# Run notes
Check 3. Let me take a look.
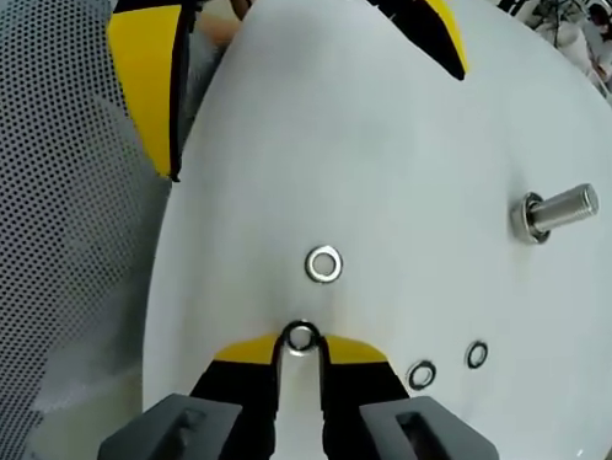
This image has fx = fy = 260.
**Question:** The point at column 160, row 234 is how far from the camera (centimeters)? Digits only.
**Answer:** 13.4

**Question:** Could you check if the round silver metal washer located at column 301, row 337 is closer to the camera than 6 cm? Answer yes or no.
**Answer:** No.

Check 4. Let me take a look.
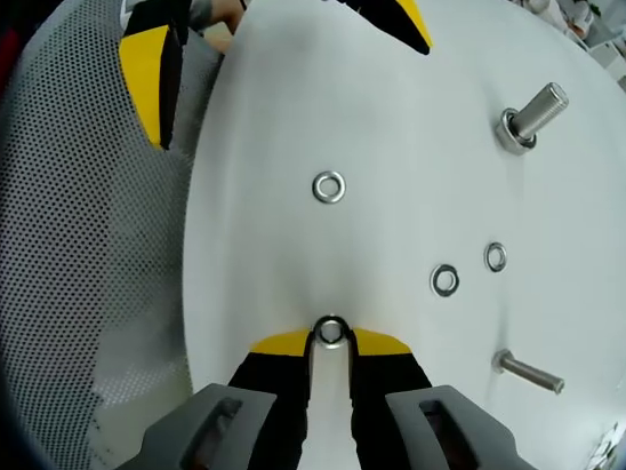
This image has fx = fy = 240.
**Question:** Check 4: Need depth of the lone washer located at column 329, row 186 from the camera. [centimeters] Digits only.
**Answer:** 13.9

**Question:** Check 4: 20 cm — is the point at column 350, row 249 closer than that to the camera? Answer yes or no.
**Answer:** Yes.

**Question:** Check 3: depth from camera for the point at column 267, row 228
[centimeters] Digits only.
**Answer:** 13.6

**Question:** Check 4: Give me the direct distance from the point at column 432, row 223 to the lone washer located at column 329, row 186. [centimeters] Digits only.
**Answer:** 6.4

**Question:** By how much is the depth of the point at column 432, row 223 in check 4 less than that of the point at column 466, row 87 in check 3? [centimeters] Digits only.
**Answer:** 3.3

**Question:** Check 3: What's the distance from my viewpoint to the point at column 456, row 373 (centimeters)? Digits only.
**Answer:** 12.3

